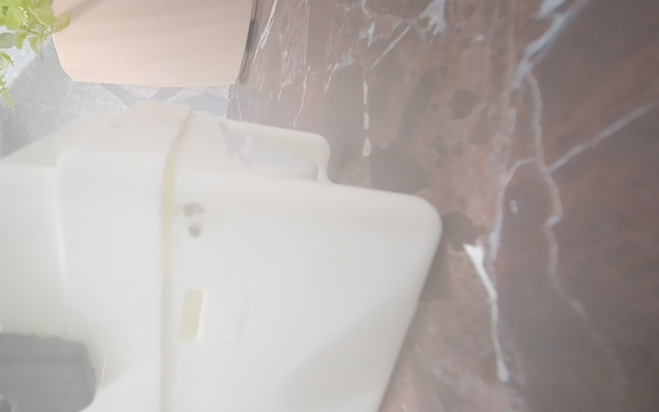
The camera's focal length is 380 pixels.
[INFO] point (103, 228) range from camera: 68 mm
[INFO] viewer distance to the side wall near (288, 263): 84 mm
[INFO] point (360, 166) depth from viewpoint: 146 mm
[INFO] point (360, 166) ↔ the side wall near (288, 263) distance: 70 mm
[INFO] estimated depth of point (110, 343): 76 mm
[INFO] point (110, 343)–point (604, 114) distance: 100 mm
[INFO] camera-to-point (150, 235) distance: 71 mm
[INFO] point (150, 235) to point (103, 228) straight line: 9 mm
